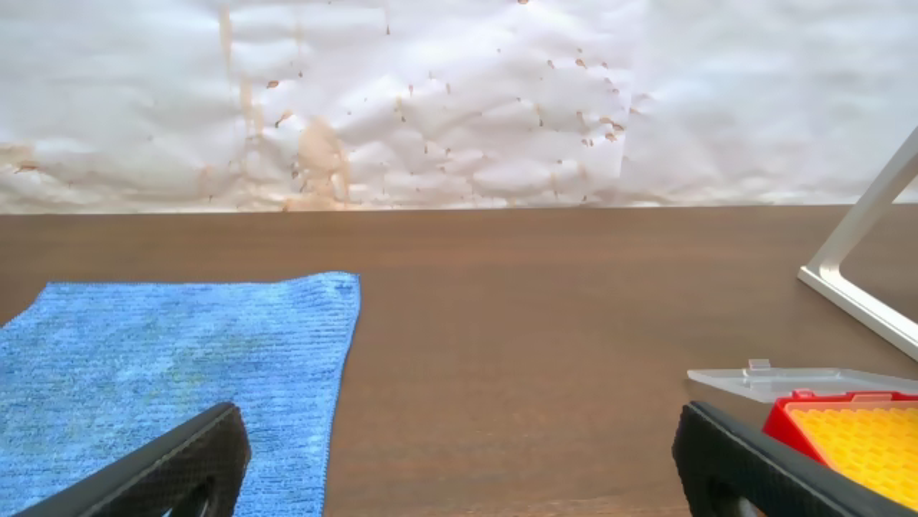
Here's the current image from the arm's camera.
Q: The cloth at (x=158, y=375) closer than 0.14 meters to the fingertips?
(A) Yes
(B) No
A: B
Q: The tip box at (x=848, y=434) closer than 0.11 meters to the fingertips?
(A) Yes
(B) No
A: B
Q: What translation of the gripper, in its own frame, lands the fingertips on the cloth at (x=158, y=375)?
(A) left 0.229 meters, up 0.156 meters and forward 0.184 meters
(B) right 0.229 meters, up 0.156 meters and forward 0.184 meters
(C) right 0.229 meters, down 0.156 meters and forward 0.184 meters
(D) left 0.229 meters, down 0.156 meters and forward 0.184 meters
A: D
